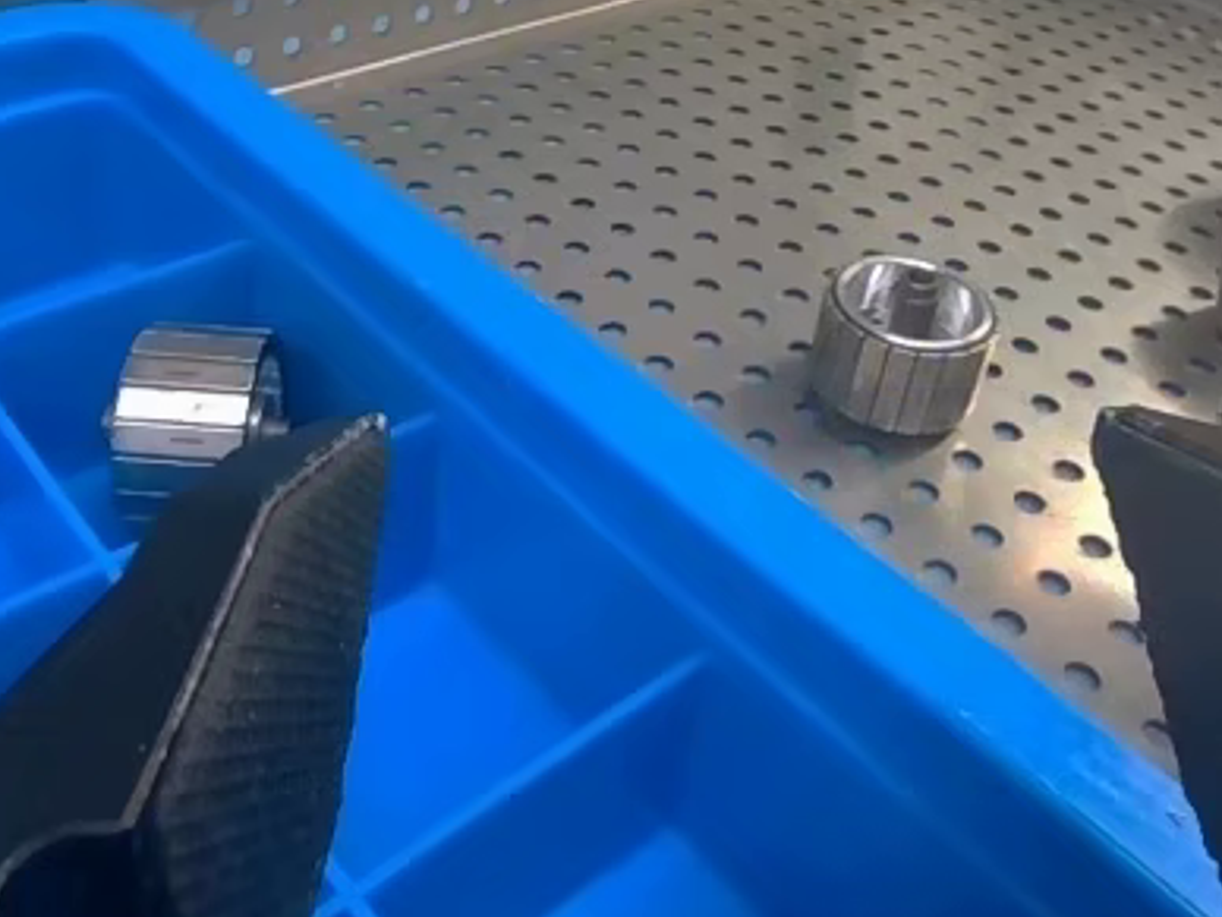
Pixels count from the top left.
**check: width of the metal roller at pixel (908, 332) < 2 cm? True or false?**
False.

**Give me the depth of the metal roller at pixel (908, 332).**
27.1 cm.

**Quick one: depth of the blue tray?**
16.2 cm.

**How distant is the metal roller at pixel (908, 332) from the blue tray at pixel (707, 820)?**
13.7 cm.

